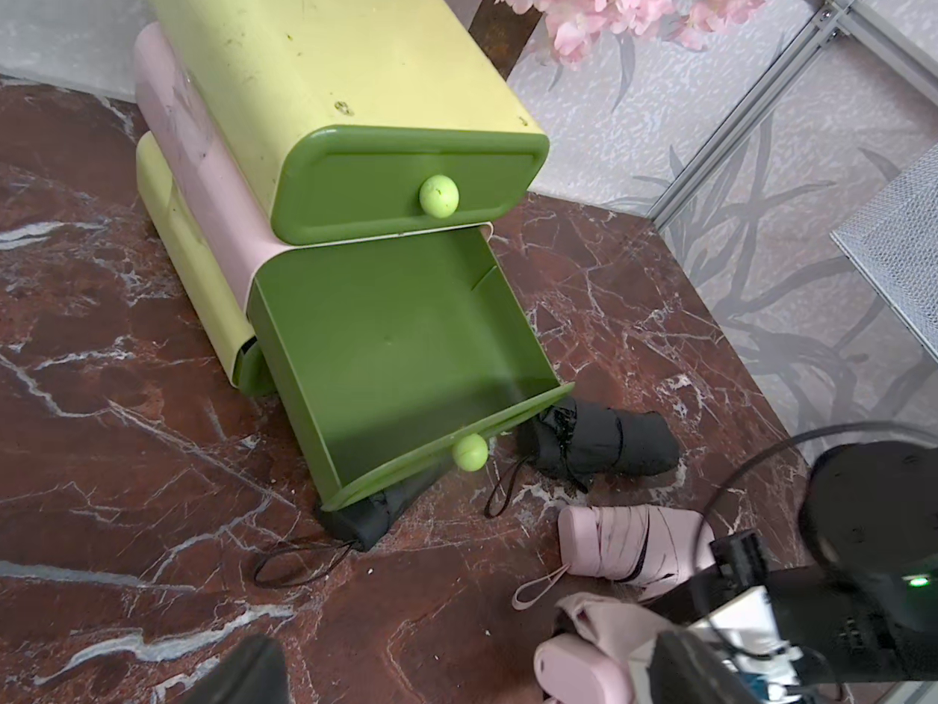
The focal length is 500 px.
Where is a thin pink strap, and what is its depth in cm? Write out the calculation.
Pixel: (523, 604)
Endpoints: (513, 605), (567, 565)
Apparent span = √((567 - 513)² + (605 - 565)²) = 67 px
Actual span ≈ 5.8 cm
Depth = focal length × actual span / apparent span = 500 × 5.8 / 67 = 43.3 cm
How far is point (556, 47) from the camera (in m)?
0.378
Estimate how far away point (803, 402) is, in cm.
79.4
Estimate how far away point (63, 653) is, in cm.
26.3
